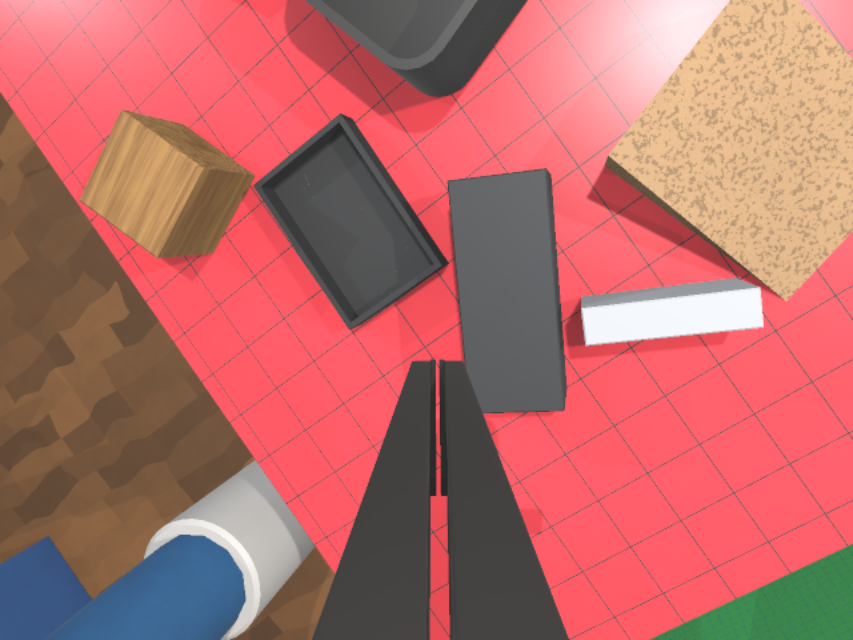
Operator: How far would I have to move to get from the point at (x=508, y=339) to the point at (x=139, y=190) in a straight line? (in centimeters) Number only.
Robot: 21.9
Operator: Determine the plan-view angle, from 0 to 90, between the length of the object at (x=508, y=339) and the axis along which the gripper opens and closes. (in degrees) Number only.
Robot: 85
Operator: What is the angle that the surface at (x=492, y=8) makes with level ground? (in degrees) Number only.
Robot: 90
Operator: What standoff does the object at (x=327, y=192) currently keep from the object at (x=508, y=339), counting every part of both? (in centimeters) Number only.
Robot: 1.3
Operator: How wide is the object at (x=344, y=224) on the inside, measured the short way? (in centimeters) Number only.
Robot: 6.2
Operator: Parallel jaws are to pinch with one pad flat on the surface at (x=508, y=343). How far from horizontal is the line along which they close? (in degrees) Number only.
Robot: 90
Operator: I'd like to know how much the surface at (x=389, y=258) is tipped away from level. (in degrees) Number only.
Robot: 0
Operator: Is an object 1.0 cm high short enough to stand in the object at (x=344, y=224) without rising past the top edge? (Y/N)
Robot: Y
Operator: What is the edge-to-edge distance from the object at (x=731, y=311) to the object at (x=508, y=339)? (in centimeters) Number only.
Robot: 1.2
